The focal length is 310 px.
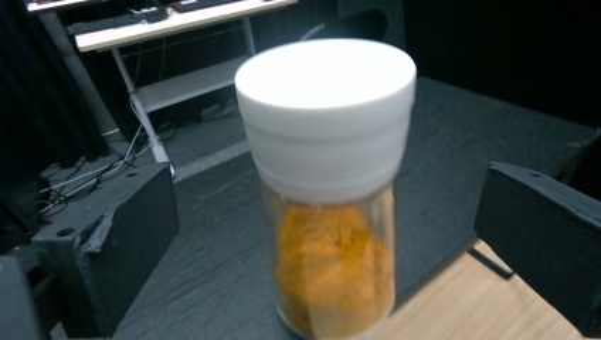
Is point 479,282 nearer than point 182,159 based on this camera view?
Yes

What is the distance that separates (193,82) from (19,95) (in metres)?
0.882

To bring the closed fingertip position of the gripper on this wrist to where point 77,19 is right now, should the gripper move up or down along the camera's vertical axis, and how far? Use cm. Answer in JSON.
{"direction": "up", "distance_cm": 86.5}

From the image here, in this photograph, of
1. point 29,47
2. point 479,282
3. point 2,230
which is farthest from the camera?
point 29,47

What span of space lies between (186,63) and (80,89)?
2.039ft

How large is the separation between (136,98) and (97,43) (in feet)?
1.196

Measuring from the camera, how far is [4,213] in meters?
1.041

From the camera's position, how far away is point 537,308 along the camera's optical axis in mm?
331

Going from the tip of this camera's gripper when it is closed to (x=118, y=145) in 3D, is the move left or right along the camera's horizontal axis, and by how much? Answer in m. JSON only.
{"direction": "left", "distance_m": 1.138}

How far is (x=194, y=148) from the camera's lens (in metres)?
1.750

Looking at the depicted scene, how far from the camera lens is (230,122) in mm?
1968

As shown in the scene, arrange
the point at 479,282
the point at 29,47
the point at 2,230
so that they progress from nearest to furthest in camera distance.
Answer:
the point at 479,282 < the point at 2,230 < the point at 29,47

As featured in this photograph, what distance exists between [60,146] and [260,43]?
5.010 feet

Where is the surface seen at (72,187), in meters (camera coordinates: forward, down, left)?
(1.576, 0.089, 1.176)

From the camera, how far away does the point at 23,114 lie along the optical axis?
1.653m

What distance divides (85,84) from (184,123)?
585 mm

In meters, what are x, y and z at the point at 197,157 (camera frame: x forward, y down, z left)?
(1.665, -0.067, 0.557)

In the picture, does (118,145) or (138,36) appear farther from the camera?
(118,145)

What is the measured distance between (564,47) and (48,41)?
7.096ft

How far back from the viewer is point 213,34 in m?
2.067

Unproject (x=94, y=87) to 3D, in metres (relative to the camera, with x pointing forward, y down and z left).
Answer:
(1.790, -0.489, 1.211)

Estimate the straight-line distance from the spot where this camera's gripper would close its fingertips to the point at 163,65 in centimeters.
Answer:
200.8

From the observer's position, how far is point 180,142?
1825 millimetres

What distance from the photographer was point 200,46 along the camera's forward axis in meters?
2.006

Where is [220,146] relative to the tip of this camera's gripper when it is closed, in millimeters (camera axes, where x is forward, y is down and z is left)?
(1629, -142, 464)

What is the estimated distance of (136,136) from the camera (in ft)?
6.215
